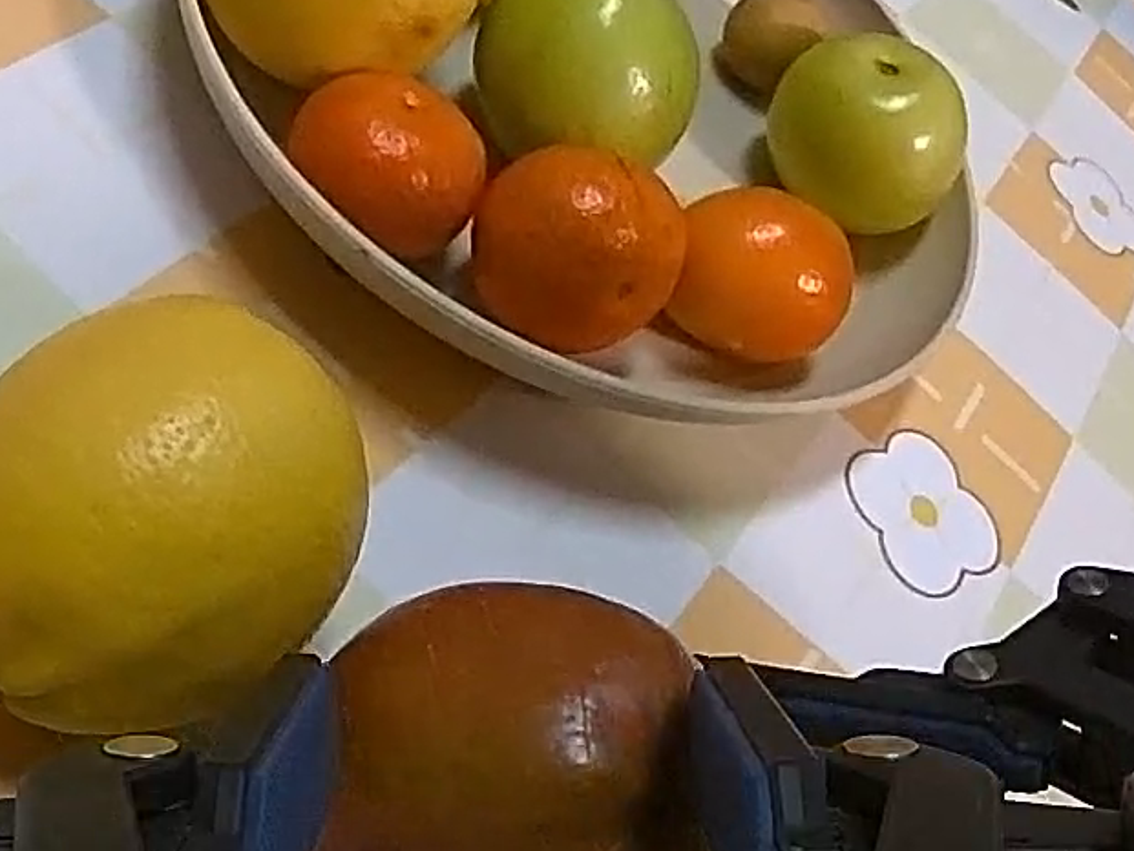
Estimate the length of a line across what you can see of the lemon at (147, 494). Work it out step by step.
True span ≈ 5.5 cm
Edges: (112, 307), (191, 719)
Span in the image = √((191 - 112)² + (719 - 307)²) = 420 px
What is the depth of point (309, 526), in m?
0.176
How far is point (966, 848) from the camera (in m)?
0.086
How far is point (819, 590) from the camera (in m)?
0.264
